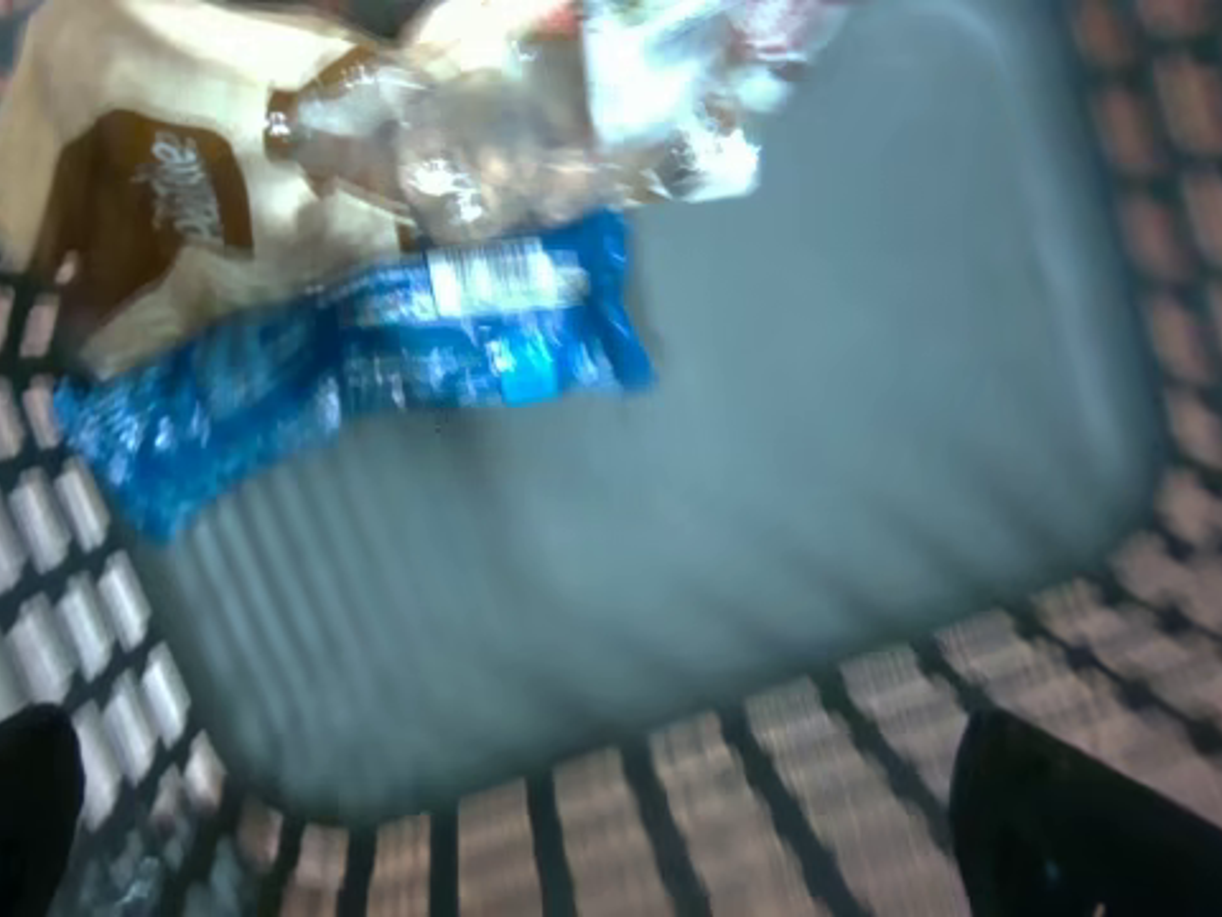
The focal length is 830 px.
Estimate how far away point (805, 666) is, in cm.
30.4
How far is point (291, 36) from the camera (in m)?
0.183
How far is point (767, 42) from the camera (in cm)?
20.7
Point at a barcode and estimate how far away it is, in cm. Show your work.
Pixel: (492, 278)
Edges: (431, 285), (555, 271)
Size in pixels = √((555 − 431)² + (285 − 271)²) = 125 px
Actual size ≈ 4.1 cm
Depth = focal length × actual size ÷ size in pixels = 830 × 4.1 ÷ 125 = 27.2 cm
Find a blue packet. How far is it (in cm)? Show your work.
Pixel: (477, 327)
Edges: (88, 460), (621, 290)
Size in pixels = √((621 − 88)² + (460 − 290)²) = 559 px
Actual size ≈ 18.7 cm
Depth = focal length × actual size ÷ size in pixels = 830 × 18.7 ÷ 559 = 27.8 cm
